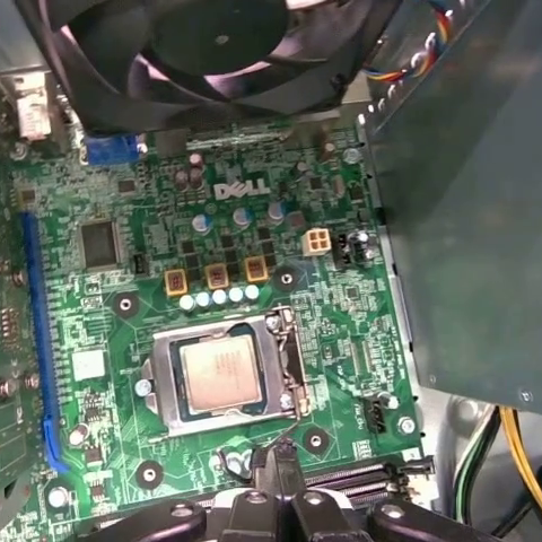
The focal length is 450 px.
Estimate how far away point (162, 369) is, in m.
0.199
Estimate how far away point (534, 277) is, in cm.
13.6
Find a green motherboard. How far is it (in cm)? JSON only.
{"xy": [234, 234], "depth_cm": 21.3}
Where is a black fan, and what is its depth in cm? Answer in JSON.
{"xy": [261, 76], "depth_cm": 16.1}
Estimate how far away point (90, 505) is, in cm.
19.1
